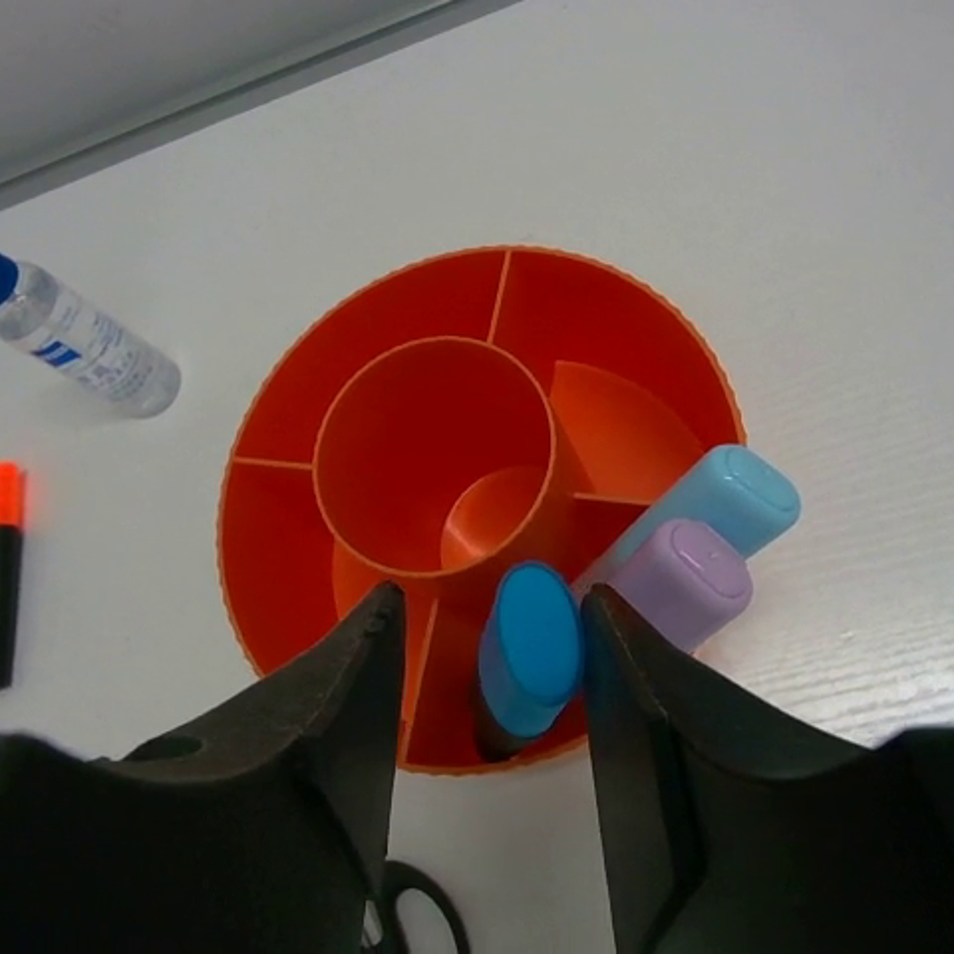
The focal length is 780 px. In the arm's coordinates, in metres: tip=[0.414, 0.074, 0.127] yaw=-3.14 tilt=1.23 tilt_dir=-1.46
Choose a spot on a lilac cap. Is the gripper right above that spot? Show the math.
Lilac cap: pixel (678, 581)
Where the gripper would land: (606, 688)
Error right in the image ≈ 0.034 m
Error up in the image ≈ 0.004 m
Image right, in the arm's axes = (cos(yaw), sin(yaw)) = (cos(-3.14), sin(-3.14)) = (-1.000, -0.002)
Image up, in the arm's axes = (-sin(yaw), cos(yaw)) = (0.002, -1.000)
Move = error right × image right + error up × image up = 0.034 × (-1.000, -0.002) + 0.004 × (0.002, -1.000) = (-0.034, -0.004) m
Goal = tip + move = (0.414, 0.074) + (-0.034, -0.004) = (0.380, 0.070) m
Distance to move = √((-0.034)² + (-0.004)²) = 0.034 m
Lined up (within 0.02 m)? 0.034 ≥ 0.02, so no
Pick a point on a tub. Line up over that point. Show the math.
Tub: pixel (623, 338)
Where the gripper would land: (606, 688)
Error right in the image ≈ 0.020 m
Error up in the image ≈ 0.100 m
Image right, in the arm's axes = (cos(yaw), sin(yaw)) = (cos(-3.14), sin(-3.14)) = (-1.000, -0.002)
Image up, in the arm's axes = (-sin(yaw), cos(yaw)) = (0.002, -1.000)
Move = error right × image right + error up × image up = 0.020 × (-1.000, -0.002) + 0.100 × (0.002, -1.000) = (-0.020, -0.100) m
Goal = tip + move = (0.414, 0.074) + (-0.020, -0.100) = (0.394, -0.026) m
Distance to move = √((-0.020)² + (-0.100)²) = 0.102 m
Already lined up (within 0.02 m)? 0.102 ≥ 0.02, so no
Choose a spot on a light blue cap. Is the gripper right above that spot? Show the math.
Light blue cap: pixel (716, 507)
Where the gripper would land: (606, 688)
Error right in the image ≈ 0.043 m
Error up in the image ≈ 0.019 m
Image right, in the arm's axes = (cos(yaw), sin(yaw)) = (cos(-3.14), sin(-3.14)) = (-1.000, -0.002)
Image up, in the arm's axes = (-sin(yaw), cos(yaw)) = (0.002, -1.000)
Move = error right × image right + error up × image up = 0.043 × (-1.000, -0.002) + 0.019 × (0.002, -1.000) = (-0.043, -0.019) m
Goal = tip + move = (0.414, 0.074) + (-0.043, -0.019) = (0.371, 0.055) m
Distance to move = √((-0.043)² + (-0.019)²) = 0.047 m
Lined up (within 0.02 m)? 0.047 ≥ 0.02, so no
